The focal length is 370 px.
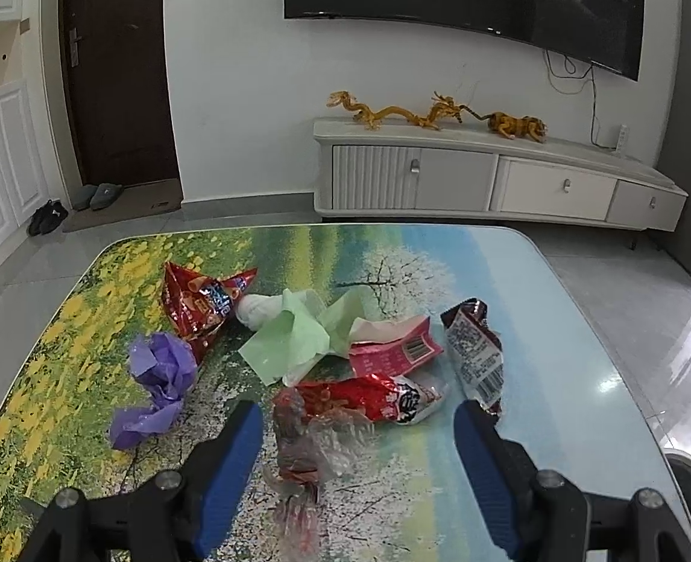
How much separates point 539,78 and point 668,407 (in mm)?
1327

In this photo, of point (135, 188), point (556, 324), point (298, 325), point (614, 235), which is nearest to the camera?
point (298, 325)

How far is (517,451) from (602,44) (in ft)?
5.908

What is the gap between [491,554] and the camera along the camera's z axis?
0.155m

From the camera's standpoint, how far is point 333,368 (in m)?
0.271

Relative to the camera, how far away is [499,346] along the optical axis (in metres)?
0.241

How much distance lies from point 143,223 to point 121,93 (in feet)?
2.882

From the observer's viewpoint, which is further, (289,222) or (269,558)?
(289,222)

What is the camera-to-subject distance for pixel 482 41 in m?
1.151

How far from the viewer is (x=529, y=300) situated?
13.54 inches

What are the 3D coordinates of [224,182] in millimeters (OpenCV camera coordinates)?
(-505, -416, 1451)

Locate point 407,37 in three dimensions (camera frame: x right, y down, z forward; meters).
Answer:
(0.218, -0.902, 1.141)

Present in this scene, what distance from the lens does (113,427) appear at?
19.8 centimetres

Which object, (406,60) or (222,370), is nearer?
(222,370)

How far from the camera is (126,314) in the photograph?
0.329 meters

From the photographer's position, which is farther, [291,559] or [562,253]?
[562,253]

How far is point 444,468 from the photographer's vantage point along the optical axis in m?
0.206

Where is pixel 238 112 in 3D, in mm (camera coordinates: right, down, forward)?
(-412, -651, 1282)

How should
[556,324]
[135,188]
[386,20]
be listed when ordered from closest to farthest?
1. [556,324]
2. [386,20]
3. [135,188]

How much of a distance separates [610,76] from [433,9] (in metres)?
0.914

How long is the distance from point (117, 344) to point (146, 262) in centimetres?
14.0

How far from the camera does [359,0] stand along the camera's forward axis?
1.014 metres

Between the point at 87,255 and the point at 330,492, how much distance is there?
163.9cm
